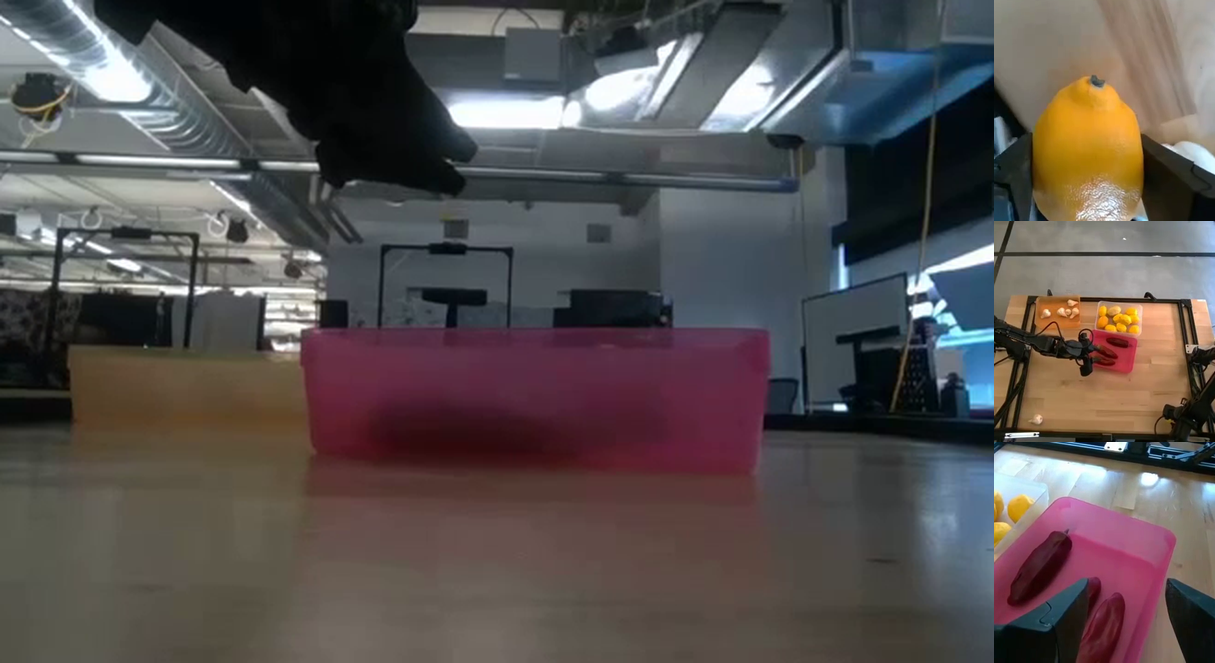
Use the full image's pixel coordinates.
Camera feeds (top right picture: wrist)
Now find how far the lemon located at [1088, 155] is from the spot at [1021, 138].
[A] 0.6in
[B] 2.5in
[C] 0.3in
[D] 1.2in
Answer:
[D] 1.2in
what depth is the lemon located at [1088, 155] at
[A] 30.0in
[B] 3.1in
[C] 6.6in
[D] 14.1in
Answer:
[B] 3.1in
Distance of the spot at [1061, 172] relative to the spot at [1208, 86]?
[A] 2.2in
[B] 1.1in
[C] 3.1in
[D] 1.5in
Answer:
[C] 3.1in
